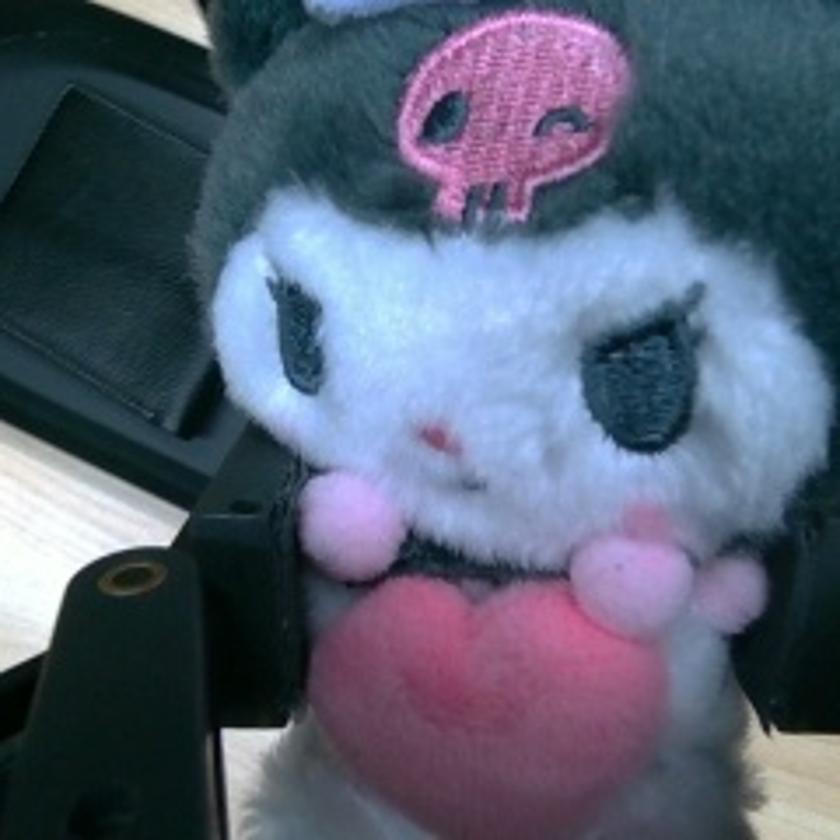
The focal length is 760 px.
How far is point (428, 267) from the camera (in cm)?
6.8
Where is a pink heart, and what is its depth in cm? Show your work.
Position in the image: (488, 705)
Edge pixels: (312, 702), (662, 719)
Span in the image = √((662 - 312)² + (719 - 702)²) = 350 px
Physical span ≈ 3.5 cm
Depth = focal length × physical span / span in the image = 760 × 3.5 / 350 = 7.6 cm
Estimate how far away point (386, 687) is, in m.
0.076
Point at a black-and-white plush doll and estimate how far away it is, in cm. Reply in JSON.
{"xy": [596, 243], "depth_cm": 6.5}
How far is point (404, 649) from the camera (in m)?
0.076
